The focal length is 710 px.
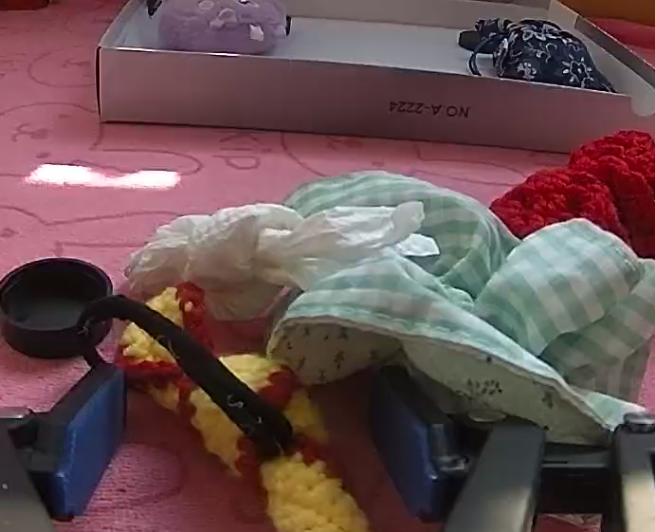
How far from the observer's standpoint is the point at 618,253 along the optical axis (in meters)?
0.136

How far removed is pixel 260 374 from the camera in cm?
13.9

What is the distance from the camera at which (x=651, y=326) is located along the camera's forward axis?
136 mm

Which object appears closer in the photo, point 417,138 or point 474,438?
point 474,438

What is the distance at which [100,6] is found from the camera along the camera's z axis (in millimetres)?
503

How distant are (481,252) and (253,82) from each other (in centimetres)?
18.0

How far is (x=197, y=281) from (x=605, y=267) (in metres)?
0.096

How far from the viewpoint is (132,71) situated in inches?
11.69

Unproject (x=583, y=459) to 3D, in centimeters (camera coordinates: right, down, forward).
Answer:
(3.9, 3.0, 10.0)

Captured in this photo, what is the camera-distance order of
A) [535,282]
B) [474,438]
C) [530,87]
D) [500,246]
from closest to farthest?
[474,438], [535,282], [500,246], [530,87]

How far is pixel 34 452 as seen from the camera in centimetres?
9.8

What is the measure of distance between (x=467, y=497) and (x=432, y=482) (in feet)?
0.049

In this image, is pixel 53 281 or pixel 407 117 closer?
pixel 53 281

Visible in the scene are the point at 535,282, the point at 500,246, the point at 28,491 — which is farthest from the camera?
the point at 500,246

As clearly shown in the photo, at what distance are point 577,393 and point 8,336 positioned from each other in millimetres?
145

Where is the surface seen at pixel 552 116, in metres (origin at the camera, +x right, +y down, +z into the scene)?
(0.108, -0.069, 0.321)

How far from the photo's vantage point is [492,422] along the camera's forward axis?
109mm

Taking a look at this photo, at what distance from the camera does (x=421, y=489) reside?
0.103 meters

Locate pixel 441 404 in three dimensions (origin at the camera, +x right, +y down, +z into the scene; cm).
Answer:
(2.0, 2.4, 12.2)

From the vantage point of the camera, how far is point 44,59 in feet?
1.263

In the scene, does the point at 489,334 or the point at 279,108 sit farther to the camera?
the point at 279,108

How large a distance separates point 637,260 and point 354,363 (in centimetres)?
6.2

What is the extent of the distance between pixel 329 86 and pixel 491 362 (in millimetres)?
215
